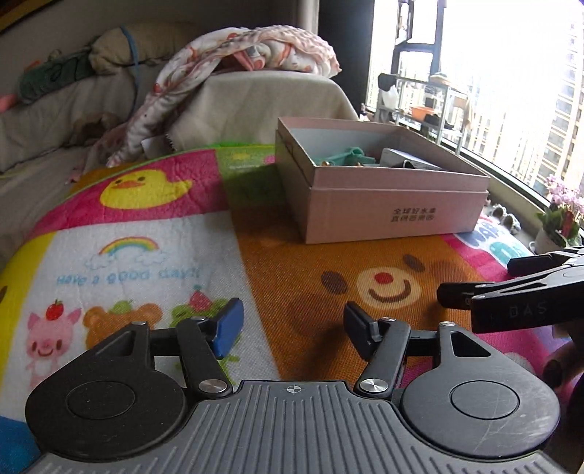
Seen from the camera, which is farther off, the point at (301, 106) or the point at (508, 148)? Answer: The point at (508, 148).
Find the difference in distance from the camera, the point at (259, 154) versus the point at (148, 354). Answer: 329 millimetres.
Which is more close to camera, the point at (270, 236) or the point at (280, 147)? Answer: The point at (270, 236).
